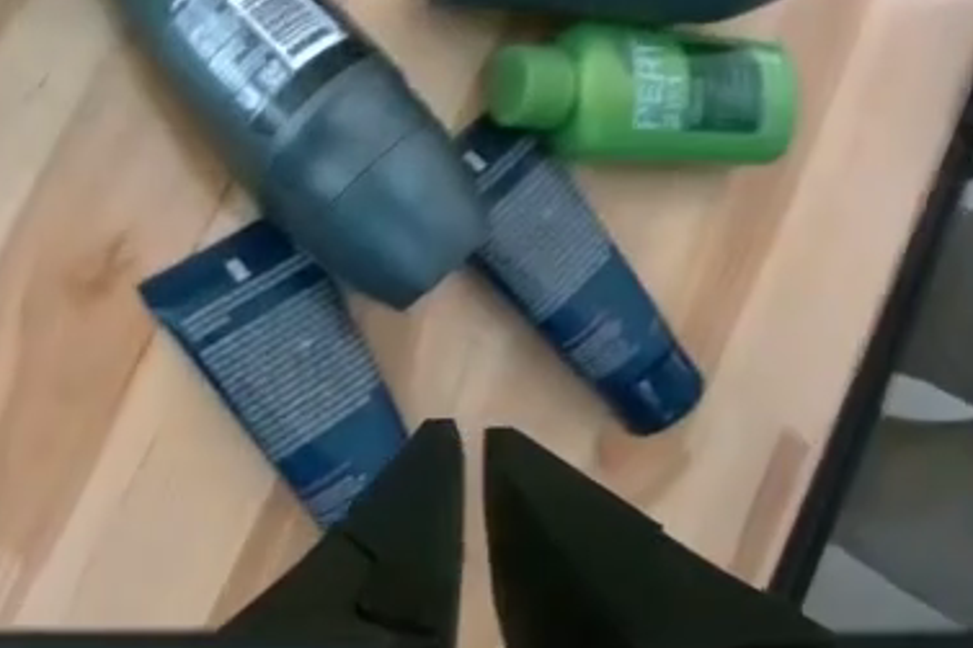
Operator: A point one quarter of the way from the blue tube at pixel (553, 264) toward the dark grey deodorant bottle at pixel (329, 138) lies on which side of the blue tube, right or left?
A) right
B) left
Robot: B)
Operator: Suppose a calibration error shifted a marker from the dark grey deodorant bottle at pixel (329, 138) to the blue tube. In which direction is the shift, right or left?
A) right
B) left
Robot: A)
Operator: Sorting by position in the frame with the highest in the image listed first, which of the blue tube or the dark grey deodorant bottle at pixel (329, 138) comes first?
A) the blue tube
B) the dark grey deodorant bottle
Robot: B)
